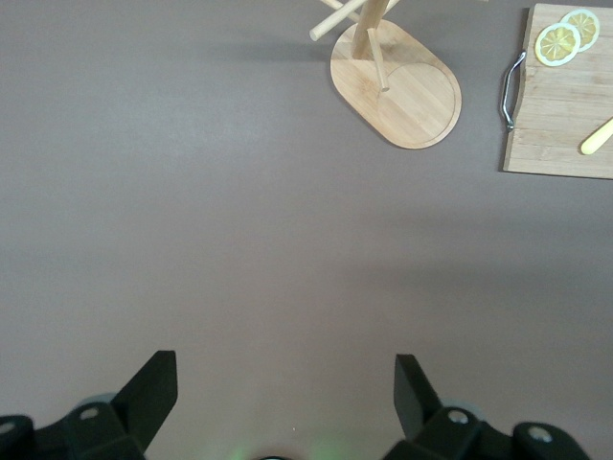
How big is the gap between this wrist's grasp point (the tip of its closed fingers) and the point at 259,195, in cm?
45.5

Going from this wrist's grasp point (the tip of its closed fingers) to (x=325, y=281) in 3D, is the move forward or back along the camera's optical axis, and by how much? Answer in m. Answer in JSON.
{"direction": "forward", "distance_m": 0.457}

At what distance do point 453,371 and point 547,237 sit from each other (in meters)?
0.276

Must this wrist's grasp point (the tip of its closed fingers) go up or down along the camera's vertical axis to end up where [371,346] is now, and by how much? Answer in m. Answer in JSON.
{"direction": "down", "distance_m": 0.132}

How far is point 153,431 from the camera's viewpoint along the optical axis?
0.128 m

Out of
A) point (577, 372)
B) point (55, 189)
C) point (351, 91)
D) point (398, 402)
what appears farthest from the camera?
point (577, 372)

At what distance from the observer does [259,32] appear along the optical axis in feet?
1.806

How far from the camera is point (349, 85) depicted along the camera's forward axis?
1.823 feet

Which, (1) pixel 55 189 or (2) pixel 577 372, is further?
(2) pixel 577 372

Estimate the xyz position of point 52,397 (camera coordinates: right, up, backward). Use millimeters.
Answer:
(-468, -297, -670)

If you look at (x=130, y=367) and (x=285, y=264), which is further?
(x=130, y=367)

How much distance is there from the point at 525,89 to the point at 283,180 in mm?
390

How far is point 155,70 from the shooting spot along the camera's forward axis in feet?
1.845

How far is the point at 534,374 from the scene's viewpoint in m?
0.648

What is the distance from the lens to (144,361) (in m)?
0.654

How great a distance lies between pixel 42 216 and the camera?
60.7 centimetres

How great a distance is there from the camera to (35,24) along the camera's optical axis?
1.813 feet

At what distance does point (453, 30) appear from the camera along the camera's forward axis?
1.792ft

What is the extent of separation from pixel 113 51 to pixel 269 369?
1.875 ft

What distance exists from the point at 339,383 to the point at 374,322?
130 millimetres

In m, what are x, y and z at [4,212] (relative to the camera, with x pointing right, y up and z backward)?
(-0.504, 0.036, -0.607)

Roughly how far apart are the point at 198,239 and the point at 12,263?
32.3cm

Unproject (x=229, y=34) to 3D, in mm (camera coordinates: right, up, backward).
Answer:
(-120, 298, -552)

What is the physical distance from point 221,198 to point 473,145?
15.99 inches

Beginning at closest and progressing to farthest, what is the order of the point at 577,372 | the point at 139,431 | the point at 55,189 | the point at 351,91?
the point at 139,431 → the point at 351,91 → the point at 55,189 → the point at 577,372

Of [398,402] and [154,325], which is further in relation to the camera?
[154,325]

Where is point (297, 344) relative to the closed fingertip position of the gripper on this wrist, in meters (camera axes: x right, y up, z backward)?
(-0.011, -0.129, -0.479)
